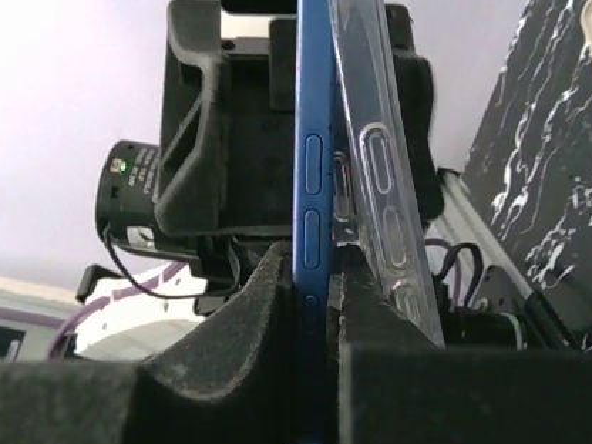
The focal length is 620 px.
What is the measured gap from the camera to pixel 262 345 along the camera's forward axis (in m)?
0.09

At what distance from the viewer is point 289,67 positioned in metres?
0.25

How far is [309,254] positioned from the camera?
0.11 metres

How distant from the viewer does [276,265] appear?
0.13 meters

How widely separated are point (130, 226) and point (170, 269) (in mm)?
131

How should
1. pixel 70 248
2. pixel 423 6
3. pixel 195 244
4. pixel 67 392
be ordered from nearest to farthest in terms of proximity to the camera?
1. pixel 67 392
2. pixel 195 244
3. pixel 423 6
4. pixel 70 248

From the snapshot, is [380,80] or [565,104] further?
[565,104]

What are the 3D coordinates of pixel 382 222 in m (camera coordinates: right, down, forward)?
(0.017, 0.000, 0.121)

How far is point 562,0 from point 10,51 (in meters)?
0.58

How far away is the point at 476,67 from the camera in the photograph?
2.267 ft

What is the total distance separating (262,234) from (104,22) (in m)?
0.53

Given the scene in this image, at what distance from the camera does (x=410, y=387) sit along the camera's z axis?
0.03 meters

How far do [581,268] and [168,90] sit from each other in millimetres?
323

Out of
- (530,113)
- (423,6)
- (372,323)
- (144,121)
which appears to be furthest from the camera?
(144,121)

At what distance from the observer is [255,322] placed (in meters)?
0.10

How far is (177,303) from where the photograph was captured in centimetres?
43.2

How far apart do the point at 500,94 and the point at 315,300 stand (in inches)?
23.05

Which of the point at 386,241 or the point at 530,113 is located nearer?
the point at 386,241

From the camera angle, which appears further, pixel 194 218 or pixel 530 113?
pixel 530 113

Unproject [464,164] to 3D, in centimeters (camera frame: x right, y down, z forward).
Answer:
(21.0, -7.1, 74.7)

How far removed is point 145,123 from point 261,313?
25.78 inches

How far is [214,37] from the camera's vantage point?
237 mm

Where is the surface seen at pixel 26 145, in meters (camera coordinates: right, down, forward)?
(-0.308, -0.089, 0.731)
